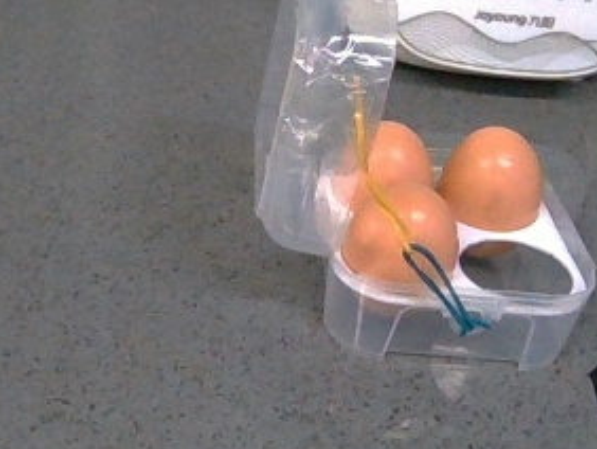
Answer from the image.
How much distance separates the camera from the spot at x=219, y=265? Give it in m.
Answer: The depth is 0.371 meters.
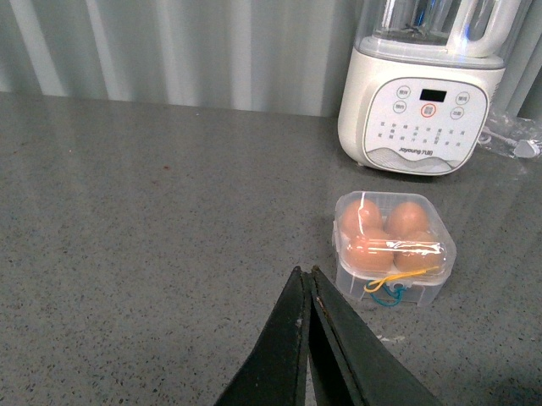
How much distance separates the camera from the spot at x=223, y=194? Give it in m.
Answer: The depth is 0.452 meters.
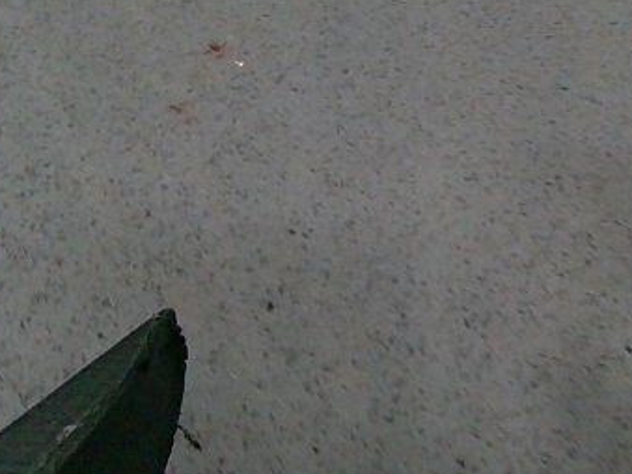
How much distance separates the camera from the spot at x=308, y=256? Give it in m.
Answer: The depth is 0.282 meters.
